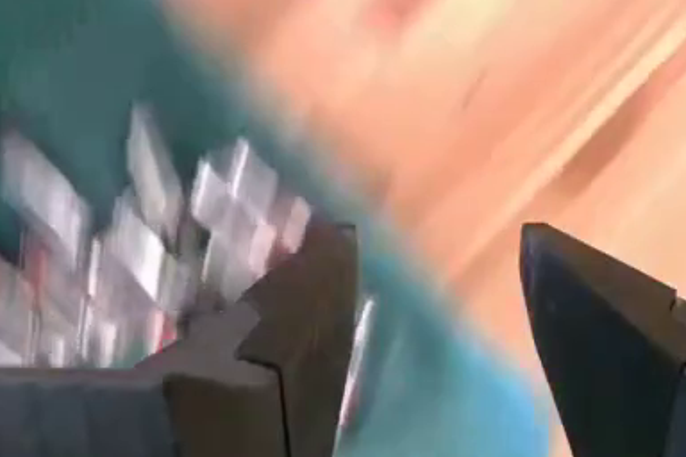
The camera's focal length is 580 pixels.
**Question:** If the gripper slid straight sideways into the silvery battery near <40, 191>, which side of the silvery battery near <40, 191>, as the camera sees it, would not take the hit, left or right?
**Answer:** left

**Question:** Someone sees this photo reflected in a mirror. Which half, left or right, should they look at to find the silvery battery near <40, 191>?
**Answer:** right

